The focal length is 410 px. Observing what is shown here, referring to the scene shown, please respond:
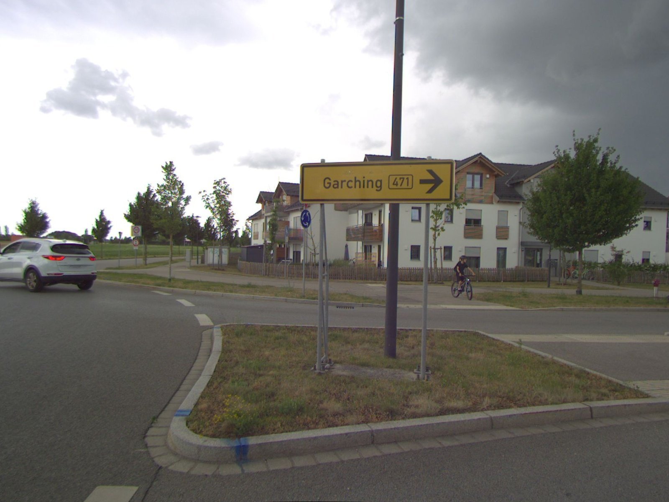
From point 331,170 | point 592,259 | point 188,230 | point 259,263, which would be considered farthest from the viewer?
point 188,230

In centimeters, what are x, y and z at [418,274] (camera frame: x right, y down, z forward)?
(571, 155, 2843)

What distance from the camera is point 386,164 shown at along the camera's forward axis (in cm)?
463

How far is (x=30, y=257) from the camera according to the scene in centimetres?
1236

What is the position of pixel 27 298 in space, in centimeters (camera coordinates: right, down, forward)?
(-767, 114, 997)

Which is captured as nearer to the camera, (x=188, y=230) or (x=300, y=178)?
(x=300, y=178)

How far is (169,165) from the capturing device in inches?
734

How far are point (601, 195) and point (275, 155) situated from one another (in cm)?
1741

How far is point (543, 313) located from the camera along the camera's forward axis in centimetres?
1134

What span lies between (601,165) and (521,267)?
13005 millimetres

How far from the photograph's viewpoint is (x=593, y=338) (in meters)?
7.64

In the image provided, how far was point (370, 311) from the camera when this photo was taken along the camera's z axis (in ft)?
34.1

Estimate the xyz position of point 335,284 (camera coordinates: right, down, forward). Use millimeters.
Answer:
(17, 1523, 19300)

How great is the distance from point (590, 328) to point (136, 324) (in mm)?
9293

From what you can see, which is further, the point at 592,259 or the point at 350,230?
the point at 350,230

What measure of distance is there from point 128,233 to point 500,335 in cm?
3288

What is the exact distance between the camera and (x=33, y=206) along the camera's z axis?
129 feet

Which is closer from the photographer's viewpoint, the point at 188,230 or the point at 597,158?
the point at 597,158

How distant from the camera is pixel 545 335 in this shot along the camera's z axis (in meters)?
7.83

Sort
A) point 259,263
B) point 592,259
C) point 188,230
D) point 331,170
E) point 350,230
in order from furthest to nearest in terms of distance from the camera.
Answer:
point 188,230 → point 350,230 → point 592,259 → point 259,263 → point 331,170

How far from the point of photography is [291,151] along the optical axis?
4.73 meters

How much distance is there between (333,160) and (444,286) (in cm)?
1635

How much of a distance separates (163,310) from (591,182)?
17.5 meters
